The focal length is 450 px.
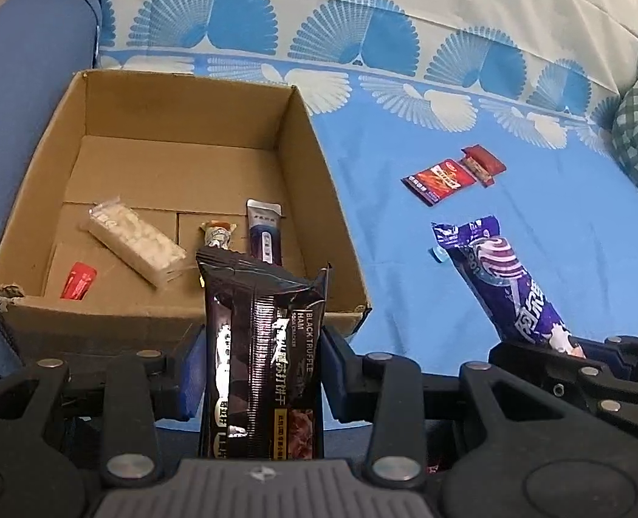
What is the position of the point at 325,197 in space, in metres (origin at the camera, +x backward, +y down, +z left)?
(-0.445, -0.061, -0.007)

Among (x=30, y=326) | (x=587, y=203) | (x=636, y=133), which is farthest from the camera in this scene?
(x=636, y=133)

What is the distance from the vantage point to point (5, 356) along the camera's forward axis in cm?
27.5

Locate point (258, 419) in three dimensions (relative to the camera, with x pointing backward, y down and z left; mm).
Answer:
(-140, 53, 19)

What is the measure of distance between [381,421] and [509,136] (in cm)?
96.4

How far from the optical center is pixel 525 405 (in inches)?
3.33

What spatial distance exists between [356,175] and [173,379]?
60.2 centimetres

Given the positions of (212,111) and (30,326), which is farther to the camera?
(212,111)

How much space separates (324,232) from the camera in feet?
1.434

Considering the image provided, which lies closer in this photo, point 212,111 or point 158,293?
point 158,293

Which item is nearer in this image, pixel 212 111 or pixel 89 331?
pixel 89 331

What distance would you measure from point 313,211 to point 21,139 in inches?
12.03

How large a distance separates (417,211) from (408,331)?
216mm

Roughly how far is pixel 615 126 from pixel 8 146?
1.331 meters

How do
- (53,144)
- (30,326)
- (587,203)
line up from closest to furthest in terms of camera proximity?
(30,326) → (53,144) → (587,203)

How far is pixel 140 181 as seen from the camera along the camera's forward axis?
1.662 feet

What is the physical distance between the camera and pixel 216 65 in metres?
0.759

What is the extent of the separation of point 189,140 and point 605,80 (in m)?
1.135

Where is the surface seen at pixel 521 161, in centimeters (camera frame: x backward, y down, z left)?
(-84.1, -18.9, -41.7)

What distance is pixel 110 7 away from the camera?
628 mm

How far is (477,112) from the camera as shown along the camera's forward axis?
3.027 feet

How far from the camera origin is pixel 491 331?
53.3 centimetres

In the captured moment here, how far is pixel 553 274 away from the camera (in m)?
0.638
